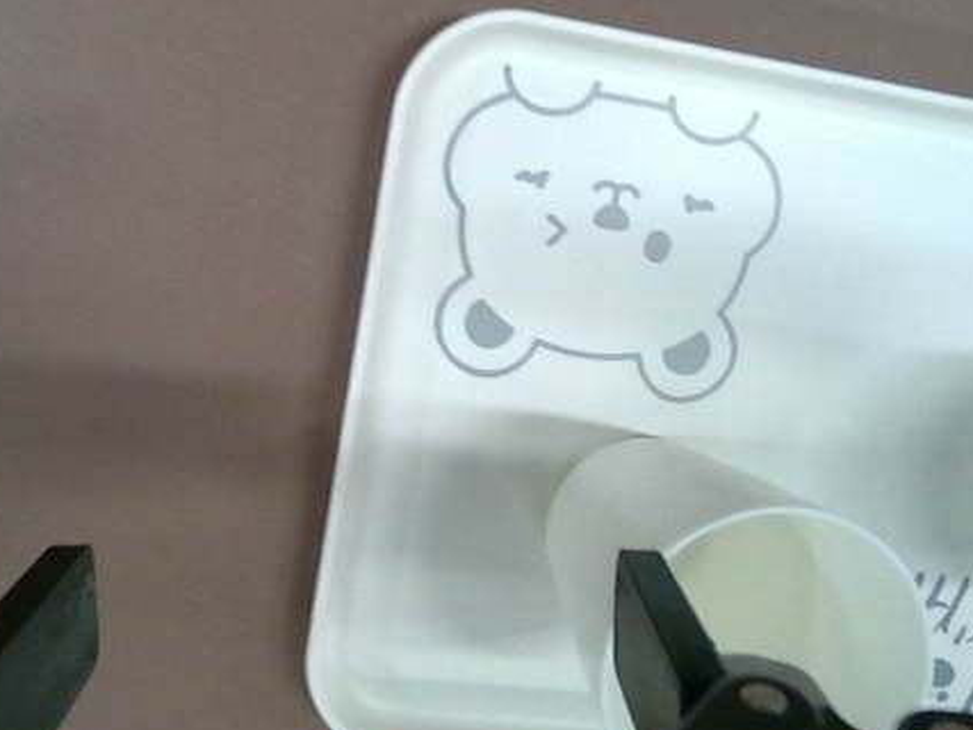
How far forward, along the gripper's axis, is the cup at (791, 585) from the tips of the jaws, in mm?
81 mm
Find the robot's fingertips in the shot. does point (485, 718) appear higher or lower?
Lower
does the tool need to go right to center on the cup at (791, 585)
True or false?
True
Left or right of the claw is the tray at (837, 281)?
Right
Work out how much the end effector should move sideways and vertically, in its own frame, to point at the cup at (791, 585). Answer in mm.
Right: 118 mm; down: 36 mm
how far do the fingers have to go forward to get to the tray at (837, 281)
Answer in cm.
11.1 cm
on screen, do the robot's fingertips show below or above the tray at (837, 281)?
Below
